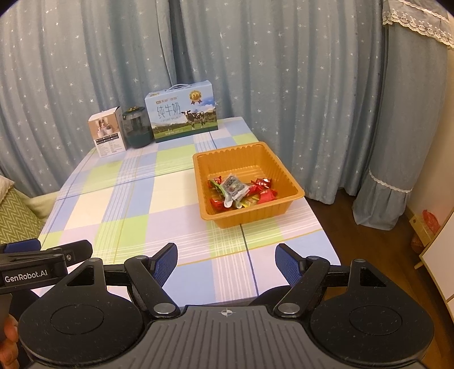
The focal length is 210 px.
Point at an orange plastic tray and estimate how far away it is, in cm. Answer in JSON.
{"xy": [254, 160], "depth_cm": 62.4}
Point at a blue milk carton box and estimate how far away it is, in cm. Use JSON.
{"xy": [182, 110], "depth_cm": 79.4}
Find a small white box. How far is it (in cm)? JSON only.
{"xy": [104, 123], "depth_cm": 74.3}
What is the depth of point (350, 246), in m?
1.213
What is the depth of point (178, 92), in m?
0.747
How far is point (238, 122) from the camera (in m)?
0.925
